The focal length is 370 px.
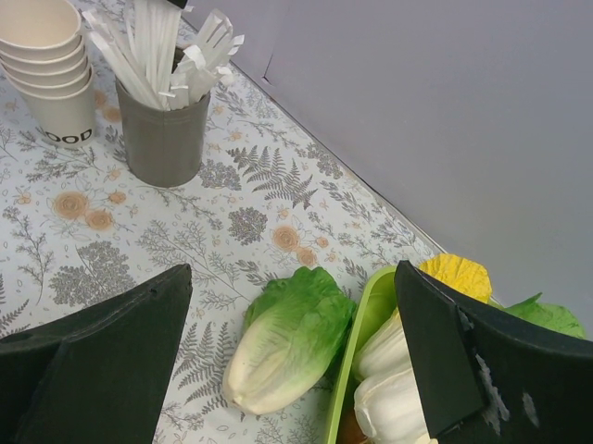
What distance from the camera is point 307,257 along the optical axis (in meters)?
0.536

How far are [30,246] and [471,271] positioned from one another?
53.3 centimetres

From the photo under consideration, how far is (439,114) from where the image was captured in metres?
0.502

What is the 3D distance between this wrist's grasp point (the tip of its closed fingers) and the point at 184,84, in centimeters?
27.4

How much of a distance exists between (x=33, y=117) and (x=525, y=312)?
65.2 cm

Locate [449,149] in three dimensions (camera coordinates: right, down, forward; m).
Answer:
(0.221, -0.111, 0.523)

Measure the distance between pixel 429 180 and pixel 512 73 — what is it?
0.193m

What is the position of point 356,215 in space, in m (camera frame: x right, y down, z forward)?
(0.098, -0.018, 0.600)

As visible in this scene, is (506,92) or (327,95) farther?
(327,95)

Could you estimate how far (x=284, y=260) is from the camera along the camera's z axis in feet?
1.718

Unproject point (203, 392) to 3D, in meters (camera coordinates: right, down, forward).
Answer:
(-0.108, 0.193, 0.418)

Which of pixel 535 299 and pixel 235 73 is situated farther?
pixel 235 73

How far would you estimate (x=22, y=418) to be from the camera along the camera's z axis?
0.061 meters

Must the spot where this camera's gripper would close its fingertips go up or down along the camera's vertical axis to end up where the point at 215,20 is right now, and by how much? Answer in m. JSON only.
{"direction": "up", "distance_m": 0.244}

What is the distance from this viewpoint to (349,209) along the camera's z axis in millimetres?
601

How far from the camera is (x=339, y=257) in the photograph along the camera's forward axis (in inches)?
21.79

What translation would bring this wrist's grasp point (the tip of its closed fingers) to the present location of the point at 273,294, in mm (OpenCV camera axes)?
(-27, 65, 300)

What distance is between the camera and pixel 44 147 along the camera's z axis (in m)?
0.487

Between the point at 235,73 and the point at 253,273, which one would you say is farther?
the point at 235,73

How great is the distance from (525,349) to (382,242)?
21.00 inches

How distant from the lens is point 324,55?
563 mm

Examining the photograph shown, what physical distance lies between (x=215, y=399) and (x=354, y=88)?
1.562 ft

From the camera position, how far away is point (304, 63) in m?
0.595

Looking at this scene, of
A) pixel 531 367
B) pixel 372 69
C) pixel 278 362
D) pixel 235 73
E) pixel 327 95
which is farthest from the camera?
pixel 235 73

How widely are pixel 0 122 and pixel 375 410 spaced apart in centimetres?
58.4

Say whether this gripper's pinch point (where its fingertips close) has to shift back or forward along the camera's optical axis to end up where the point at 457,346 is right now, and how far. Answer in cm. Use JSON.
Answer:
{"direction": "back", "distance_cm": 5.7}

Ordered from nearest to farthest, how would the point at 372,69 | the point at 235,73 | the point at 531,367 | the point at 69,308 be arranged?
the point at 531,367 → the point at 69,308 → the point at 372,69 → the point at 235,73
